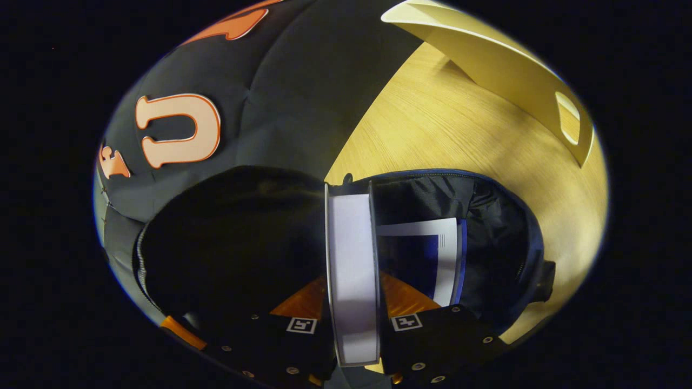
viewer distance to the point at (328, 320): 0.072 meters.
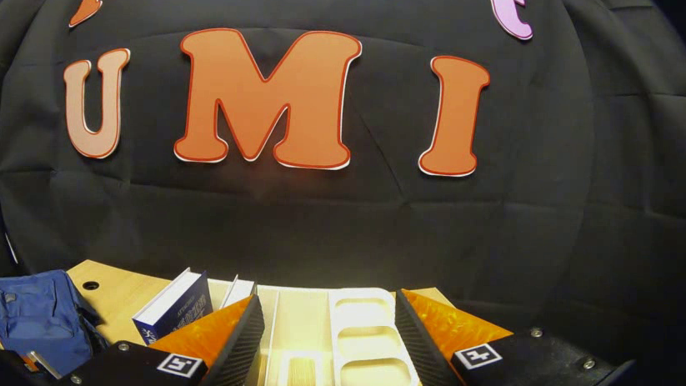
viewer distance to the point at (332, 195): 0.516 meters.
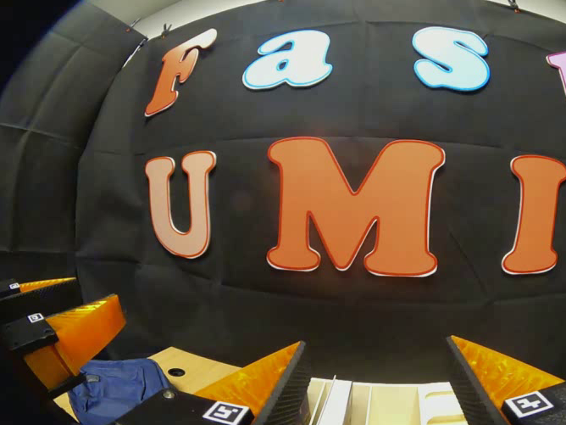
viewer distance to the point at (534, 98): 0.355 meters.
